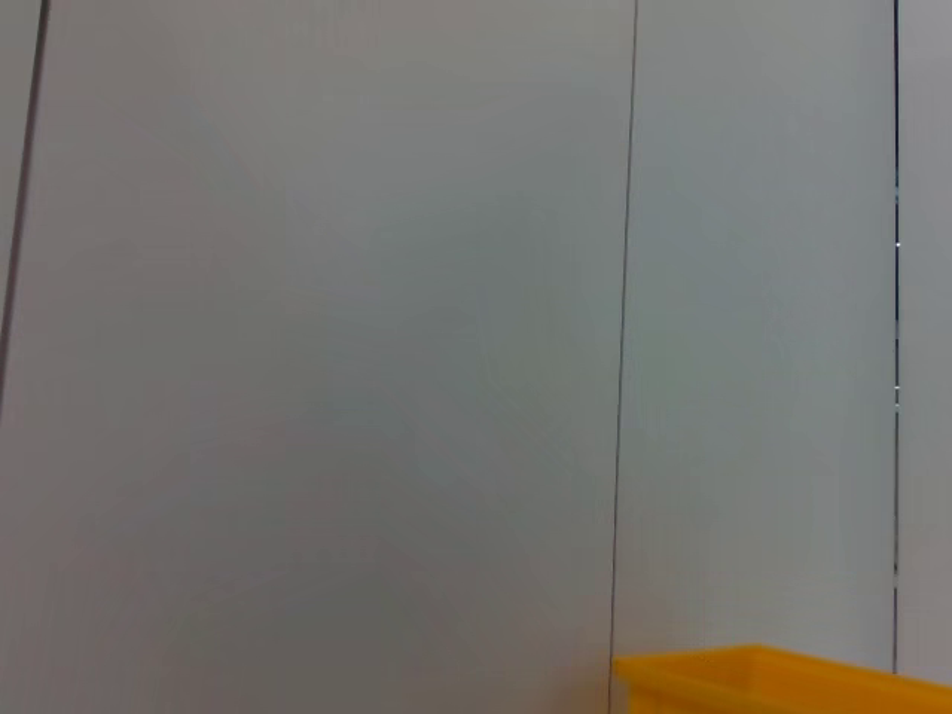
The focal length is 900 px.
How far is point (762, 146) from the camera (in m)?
0.781
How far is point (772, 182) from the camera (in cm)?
78.8
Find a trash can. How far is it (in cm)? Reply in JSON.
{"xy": [774, 683], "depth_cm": 61.9}
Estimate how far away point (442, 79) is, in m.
0.558
